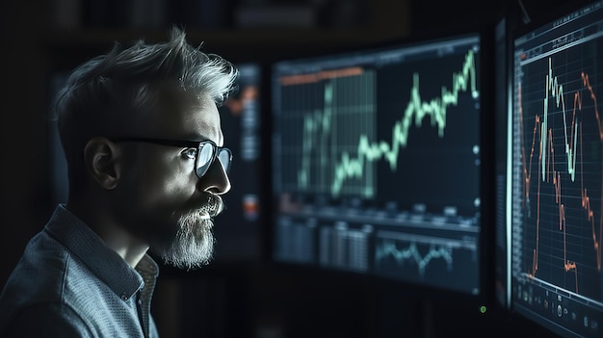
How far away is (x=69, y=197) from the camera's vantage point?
1.03 m

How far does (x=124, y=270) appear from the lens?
1.01 metres

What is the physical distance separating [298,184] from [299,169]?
31 mm

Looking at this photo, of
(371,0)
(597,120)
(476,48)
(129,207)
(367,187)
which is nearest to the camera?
(597,120)

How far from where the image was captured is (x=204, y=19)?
194cm

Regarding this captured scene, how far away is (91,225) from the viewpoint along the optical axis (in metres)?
1.01

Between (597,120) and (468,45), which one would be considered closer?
(597,120)

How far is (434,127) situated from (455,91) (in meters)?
0.08

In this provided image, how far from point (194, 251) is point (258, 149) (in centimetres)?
85

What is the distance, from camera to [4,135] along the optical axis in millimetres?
1974

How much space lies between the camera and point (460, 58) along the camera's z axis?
1281 millimetres

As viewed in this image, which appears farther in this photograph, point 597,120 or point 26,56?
point 26,56

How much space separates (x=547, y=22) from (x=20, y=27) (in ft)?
4.62

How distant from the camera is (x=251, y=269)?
6.34ft

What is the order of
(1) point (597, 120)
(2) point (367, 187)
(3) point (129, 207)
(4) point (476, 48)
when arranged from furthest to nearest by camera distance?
(2) point (367, 187) → (4) point (476, 48) → (3) point (129, 207) → (1) point (597, 120)

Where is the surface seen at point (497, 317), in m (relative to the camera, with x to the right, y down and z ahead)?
(0.31, 0.23, 1.21)

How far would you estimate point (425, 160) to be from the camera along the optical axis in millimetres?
1358

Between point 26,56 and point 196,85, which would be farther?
point 26,56

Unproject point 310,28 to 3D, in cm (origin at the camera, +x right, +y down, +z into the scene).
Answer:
(2, -34, 189)

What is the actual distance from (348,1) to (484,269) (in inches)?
35.5

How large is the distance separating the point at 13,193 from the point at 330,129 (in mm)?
898

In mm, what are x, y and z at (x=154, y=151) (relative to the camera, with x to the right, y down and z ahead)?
(-189, -22, 1005)

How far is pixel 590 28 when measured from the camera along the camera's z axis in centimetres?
84
